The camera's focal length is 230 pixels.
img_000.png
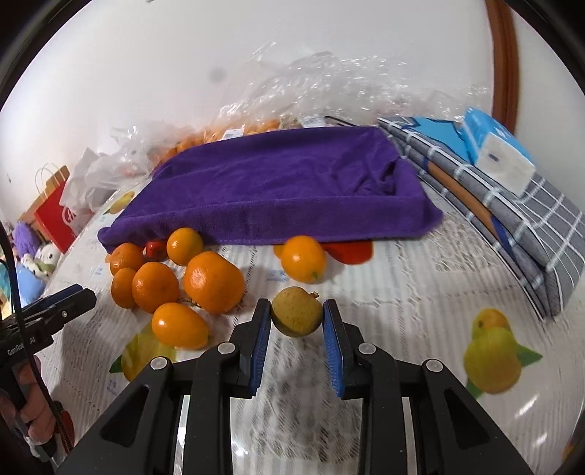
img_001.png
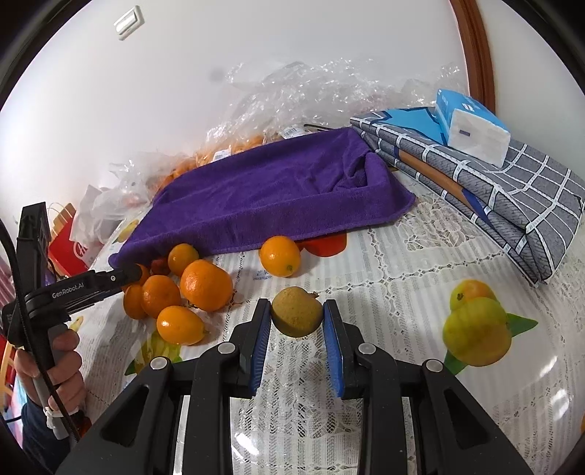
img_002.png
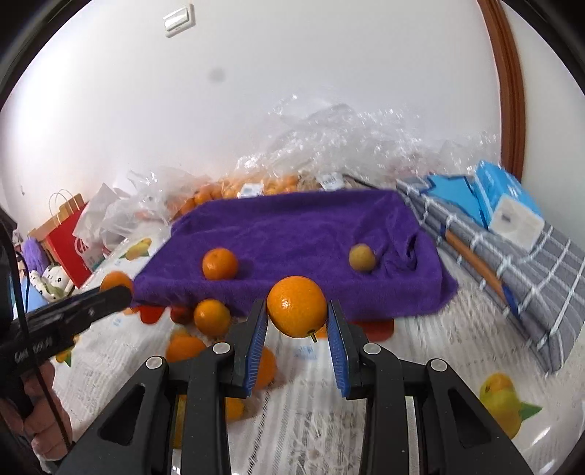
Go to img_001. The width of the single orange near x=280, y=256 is 31 millimeters.
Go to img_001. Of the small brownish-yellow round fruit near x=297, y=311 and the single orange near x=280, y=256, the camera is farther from the single orange.
